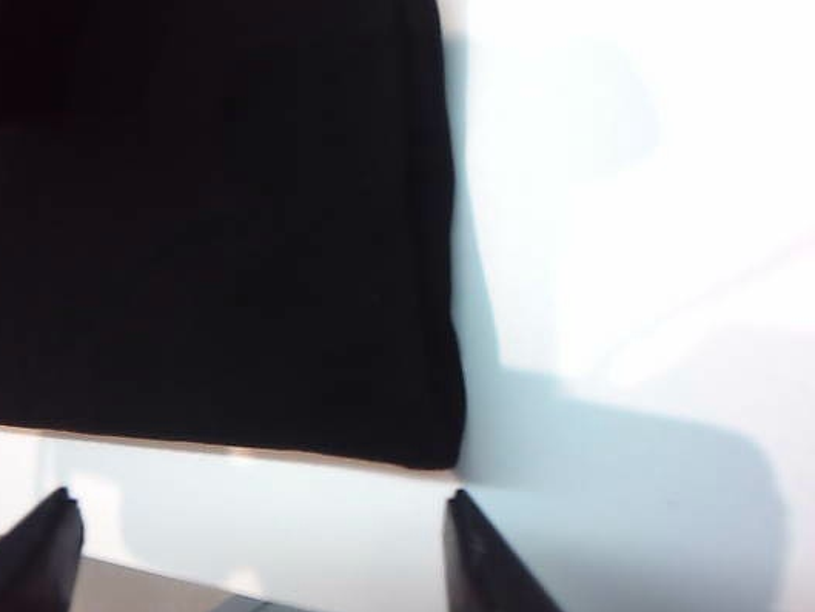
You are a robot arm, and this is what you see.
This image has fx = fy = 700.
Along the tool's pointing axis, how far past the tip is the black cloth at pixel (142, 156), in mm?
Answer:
93
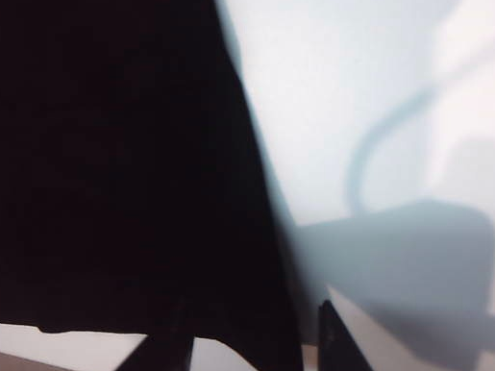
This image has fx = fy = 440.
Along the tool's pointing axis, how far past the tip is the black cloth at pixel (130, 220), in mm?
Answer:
50
